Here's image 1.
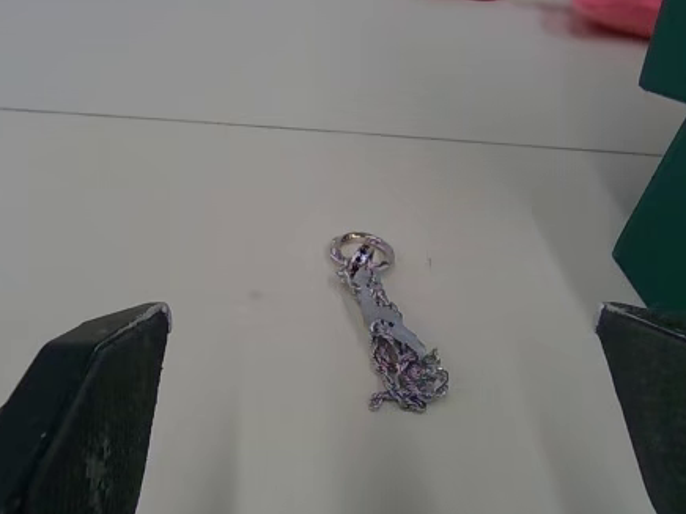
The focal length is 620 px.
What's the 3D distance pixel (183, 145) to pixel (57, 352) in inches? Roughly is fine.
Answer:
7 inches
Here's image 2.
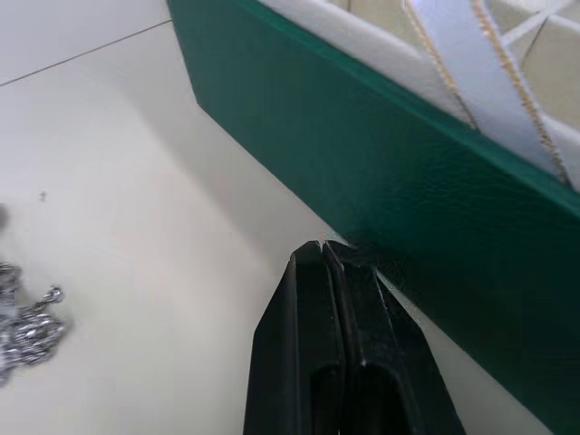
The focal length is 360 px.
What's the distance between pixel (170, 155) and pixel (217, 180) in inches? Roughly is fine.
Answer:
1 inch
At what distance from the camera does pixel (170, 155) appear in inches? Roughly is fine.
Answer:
5 inches
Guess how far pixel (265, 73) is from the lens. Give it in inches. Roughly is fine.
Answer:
4 inches
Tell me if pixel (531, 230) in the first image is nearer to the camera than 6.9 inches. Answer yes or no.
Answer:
No
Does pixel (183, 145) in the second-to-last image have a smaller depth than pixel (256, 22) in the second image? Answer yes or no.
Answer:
No
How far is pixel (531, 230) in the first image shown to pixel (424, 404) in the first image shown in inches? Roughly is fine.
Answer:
4 inches
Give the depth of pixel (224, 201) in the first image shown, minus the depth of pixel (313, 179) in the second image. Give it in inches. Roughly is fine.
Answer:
4 inches
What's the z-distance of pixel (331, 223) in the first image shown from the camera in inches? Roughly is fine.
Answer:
8 inches
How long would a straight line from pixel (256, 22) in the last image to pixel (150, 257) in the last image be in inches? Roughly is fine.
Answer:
3 inches
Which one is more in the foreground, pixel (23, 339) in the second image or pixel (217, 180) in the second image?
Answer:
Pixel (23, 339) in the second image
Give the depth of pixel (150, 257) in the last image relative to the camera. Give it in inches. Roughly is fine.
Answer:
4 inches
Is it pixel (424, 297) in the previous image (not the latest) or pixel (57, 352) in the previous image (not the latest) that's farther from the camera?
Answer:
Pixel (424, 297) in the previous image (not the latest)
